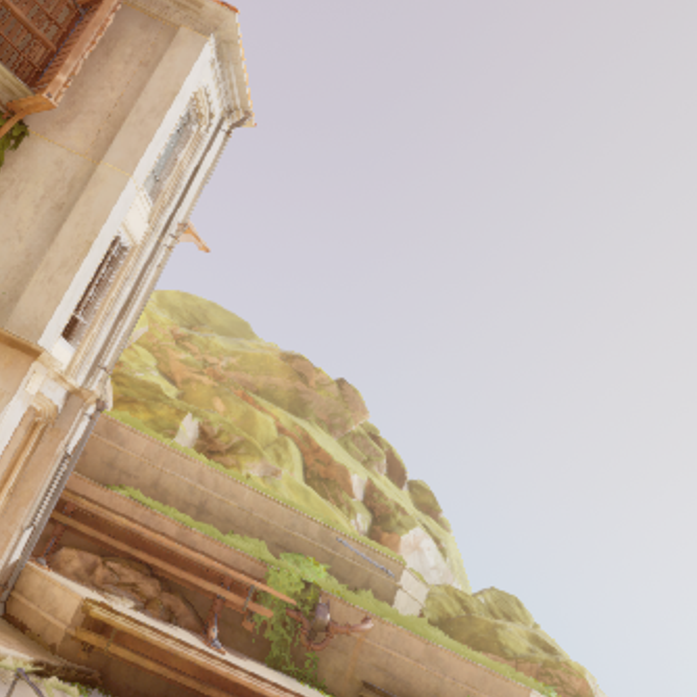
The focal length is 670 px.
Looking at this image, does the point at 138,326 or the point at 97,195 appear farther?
the point at 138,326

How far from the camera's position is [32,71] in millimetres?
12117

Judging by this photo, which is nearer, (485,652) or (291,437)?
(485,652)

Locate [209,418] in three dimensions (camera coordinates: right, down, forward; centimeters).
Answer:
(-485, 228, 2254)

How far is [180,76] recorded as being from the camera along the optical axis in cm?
1332

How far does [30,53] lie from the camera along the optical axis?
12.0 metres

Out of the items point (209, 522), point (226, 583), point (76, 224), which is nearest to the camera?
point (76, 224)

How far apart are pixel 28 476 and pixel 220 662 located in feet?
16.8

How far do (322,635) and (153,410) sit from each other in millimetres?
8384

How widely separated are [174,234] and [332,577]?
383 inches

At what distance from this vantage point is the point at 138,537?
15.7m

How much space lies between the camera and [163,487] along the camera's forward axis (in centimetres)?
1703

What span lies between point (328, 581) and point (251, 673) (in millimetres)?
4350

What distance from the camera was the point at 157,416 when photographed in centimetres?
2100

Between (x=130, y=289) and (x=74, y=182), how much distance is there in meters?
3.06

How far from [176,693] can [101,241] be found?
859 centimetres

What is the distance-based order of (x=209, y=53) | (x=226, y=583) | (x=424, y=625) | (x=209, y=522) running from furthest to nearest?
(x=424, y=625) → (x=209, y=522) → (x=226, y=583) → (x=209, y=53)

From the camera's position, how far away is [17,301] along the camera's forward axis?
449 inches

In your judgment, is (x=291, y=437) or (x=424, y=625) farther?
(x=291, y=437)

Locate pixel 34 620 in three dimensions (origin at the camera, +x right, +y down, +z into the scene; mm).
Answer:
(-6037, 5125, 12555)

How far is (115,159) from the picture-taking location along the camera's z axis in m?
12.4

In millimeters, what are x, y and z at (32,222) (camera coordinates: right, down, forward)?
(-6112, -2410, 11768)

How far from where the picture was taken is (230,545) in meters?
17.2
